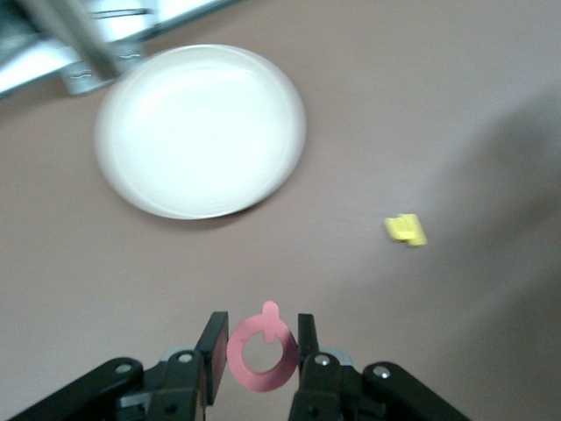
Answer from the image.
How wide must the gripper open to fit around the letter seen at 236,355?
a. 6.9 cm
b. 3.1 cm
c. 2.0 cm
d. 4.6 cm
b
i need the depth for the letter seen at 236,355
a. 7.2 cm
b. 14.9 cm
b
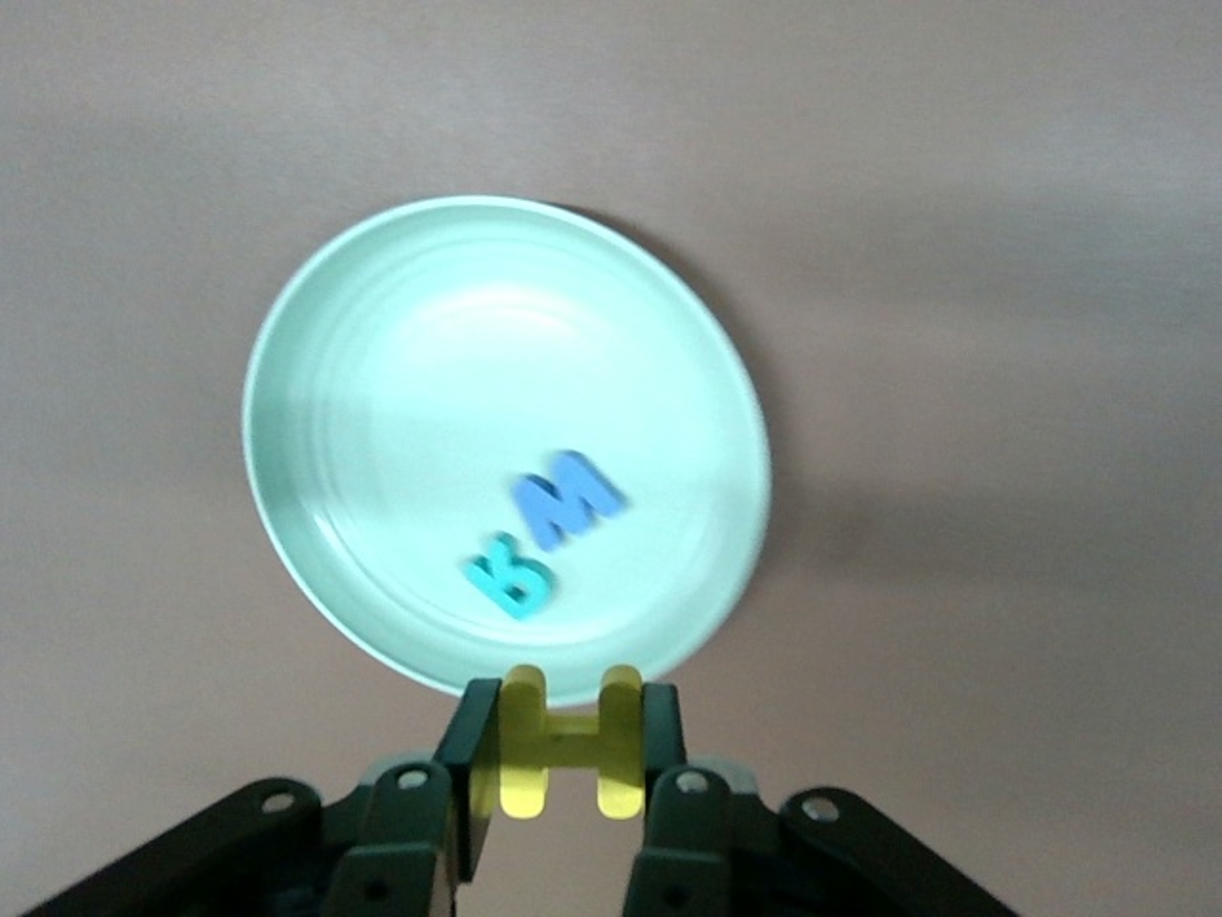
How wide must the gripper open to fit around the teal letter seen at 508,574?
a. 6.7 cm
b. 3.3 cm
b
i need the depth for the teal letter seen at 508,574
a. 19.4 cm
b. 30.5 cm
b
